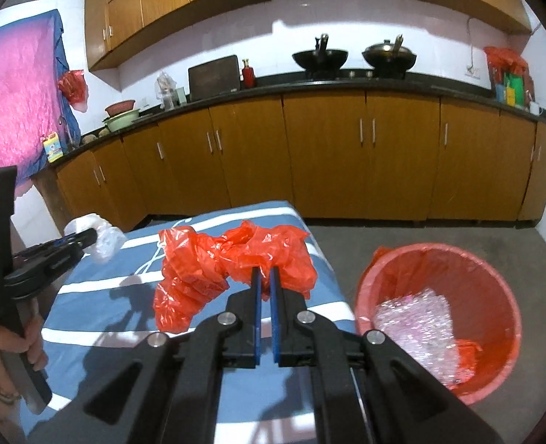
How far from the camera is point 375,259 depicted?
1.071ft

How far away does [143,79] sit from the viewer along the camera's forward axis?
151.8cm

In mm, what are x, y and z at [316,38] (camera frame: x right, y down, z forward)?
(230, -931, 849)

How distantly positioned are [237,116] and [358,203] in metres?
0.757

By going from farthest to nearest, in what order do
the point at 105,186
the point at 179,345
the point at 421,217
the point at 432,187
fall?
1. the point at 105,186
2. the point at 421,217
3. the point at 432,187
4. the point at 179,345

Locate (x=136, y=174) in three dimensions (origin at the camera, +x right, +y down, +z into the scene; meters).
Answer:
(-0.985, -0.338, 1.390)

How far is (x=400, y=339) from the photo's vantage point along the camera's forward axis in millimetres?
252

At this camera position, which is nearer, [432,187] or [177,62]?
[432,187]

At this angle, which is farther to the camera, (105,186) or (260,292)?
(105,186)

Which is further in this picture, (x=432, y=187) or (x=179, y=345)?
(x=432, y=187)

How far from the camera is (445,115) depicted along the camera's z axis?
0.732 meters

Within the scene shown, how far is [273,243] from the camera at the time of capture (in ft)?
0.432

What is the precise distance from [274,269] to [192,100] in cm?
176.1

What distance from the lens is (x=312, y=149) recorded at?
102.3cm

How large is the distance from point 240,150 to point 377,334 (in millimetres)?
1142

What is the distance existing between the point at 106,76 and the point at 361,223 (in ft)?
8.379

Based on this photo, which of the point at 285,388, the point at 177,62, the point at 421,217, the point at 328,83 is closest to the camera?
the point at 285,388

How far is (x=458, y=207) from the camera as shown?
950mm

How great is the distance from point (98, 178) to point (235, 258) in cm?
149.9

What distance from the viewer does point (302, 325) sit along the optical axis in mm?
75

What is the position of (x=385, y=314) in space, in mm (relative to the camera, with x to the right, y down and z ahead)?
(167, 138, 285)

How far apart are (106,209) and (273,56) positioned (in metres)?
1.535

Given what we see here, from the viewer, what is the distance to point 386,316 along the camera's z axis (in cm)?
28.1
